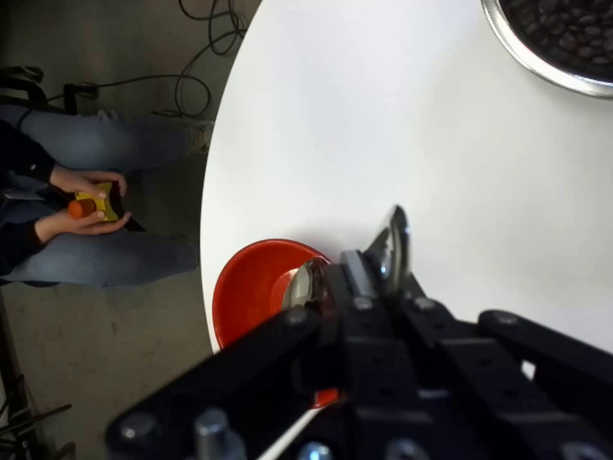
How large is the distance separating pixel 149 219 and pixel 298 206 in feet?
3.73

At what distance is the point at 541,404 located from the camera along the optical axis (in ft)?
0.28

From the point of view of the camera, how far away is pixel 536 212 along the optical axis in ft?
1.28

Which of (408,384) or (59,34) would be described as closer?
(408,384)

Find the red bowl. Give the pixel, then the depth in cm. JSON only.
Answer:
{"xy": [252, 287], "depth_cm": 48.7}

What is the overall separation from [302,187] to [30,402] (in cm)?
200.8

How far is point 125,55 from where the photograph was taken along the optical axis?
1465 mm

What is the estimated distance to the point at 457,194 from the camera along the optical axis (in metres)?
0.41

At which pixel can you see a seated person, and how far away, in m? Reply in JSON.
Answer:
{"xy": [94, 140], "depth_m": 0.935}

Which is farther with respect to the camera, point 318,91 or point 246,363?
point 318,91

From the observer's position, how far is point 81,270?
37.62 inches

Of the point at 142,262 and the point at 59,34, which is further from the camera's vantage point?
the point at 59,34

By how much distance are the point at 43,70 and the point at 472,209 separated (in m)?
1.74

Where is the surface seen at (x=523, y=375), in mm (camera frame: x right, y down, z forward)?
(43, 29, 96)

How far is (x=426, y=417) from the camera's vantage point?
0.261ft

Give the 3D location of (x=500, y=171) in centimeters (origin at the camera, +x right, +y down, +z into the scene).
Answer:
(16.0, -4.8, 39.8)

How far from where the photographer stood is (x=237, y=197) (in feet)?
1.70

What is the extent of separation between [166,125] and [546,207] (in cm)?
90.9

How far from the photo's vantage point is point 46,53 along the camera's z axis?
162.7cm
